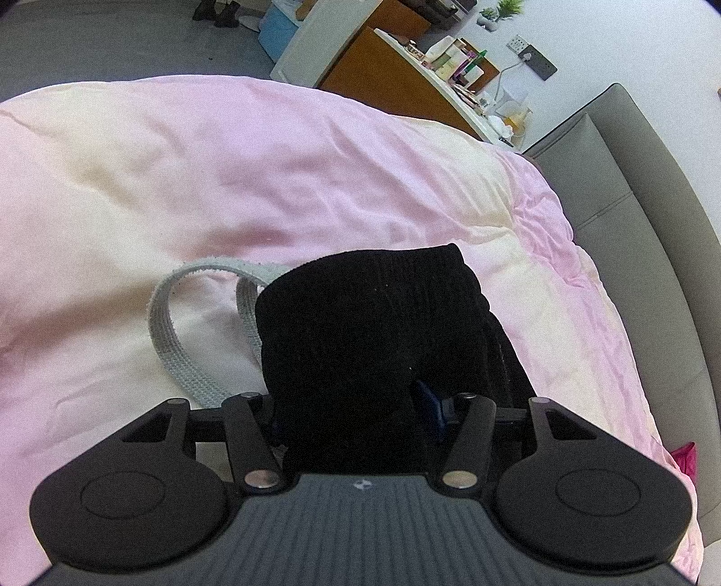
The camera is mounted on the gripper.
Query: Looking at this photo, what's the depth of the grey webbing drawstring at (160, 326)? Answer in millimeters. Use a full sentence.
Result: The camera sees the grey webbing drawstring at (160, 326) at a depth of 126mm.
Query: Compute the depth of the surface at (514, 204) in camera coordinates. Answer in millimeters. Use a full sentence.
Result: Looking through the camera, the surface at (514, 204) is about 506mm away.
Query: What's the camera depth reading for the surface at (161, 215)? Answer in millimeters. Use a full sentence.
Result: Looking through the camera, the surface at (161, 215) is about 149mm away.
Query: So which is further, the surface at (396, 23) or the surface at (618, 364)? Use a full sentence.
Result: Between the surface at (396, 23) and the surface at (618, 364), the greater distance from the camera belongs to the surface at (396, 23).
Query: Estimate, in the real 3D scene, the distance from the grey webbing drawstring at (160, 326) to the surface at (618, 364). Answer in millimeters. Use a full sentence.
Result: The distance of the grey webbing drawstring at (160, 326) from the surface at (618, 364) is about 710mm.
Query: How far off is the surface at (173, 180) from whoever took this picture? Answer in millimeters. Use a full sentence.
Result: The camera's distance to the surface at (173, 180) comes out to 155mm.
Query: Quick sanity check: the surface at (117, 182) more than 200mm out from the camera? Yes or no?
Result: no
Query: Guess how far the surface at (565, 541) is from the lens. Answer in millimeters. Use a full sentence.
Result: Relative to the camera, the surface at (565, 541) sits at a depth of 38mm.
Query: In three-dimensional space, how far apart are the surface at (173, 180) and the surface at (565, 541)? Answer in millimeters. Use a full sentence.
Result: The surface at (565, 541) lies at a distance from the surface at (173, 180) of about 211mm.
